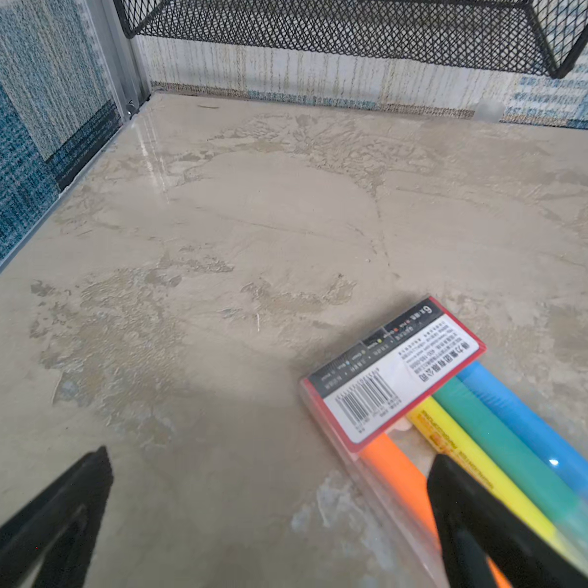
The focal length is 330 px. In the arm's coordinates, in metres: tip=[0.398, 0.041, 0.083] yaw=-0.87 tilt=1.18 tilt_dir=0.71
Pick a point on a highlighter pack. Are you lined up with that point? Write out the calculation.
Highlighter pack: pixel (393, 371)
Spot straight below the gripper: (266, 513)
Offset right in the image ~ 0.064 m
Offset up in the image ~ 0.052 m
Image right, in the arm's axes = (cos(yaw), sin(yaw)) = (cos(-0.87), sin(-0.87)) = (0.645, -0.764)
Image up, in the arm's axes = (-sin(yaw), cos(yaw)) = (0.764, 0.645)
Move = offset right * image right + offset up * image up = 0.064 * (0.645, -0.764) + 0.052 * (0.764, 0.645) = (0.081, -0.015) m
Target = tip + move = (0.398, 0.041) + (0.081, -0.015) = (0.479, 0.026) m
Distance to move = sqrt(0.081**2 + (-0.015)**2) = 0.082 m
Lined up (within 0.02 m)? 0.082 >= 0.02, so no
